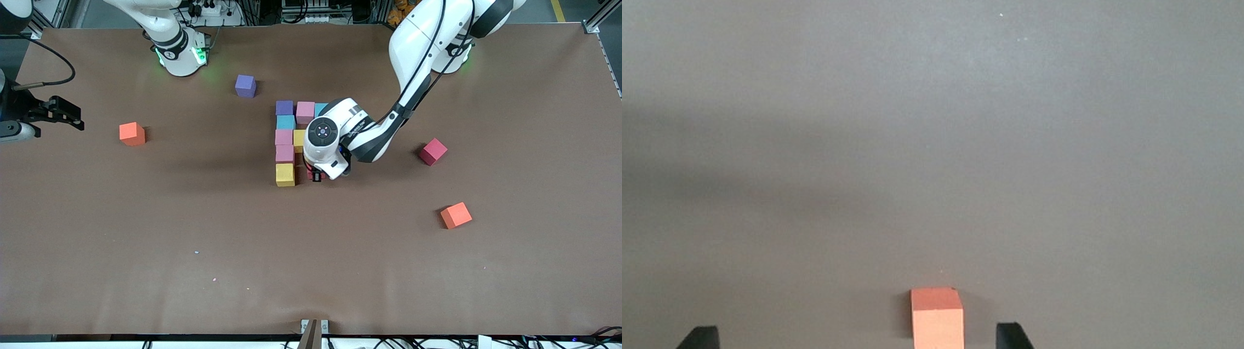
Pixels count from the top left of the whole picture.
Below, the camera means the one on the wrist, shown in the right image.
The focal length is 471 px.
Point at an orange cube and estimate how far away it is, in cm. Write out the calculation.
Location: (936, 320)
Edges: (913, 323), (964, 319)
Span in the image = √((964 − 913)² + (323 − 319)²) = 51 px
Actual span ≈ 6.2 cm
Depth = focal length × actual span ÷ span in the image = 471 × 6.2 ÷ 51 = 57.3 cm
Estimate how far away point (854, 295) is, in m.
0.612
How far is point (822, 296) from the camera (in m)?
0.612
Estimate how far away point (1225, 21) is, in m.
0.553
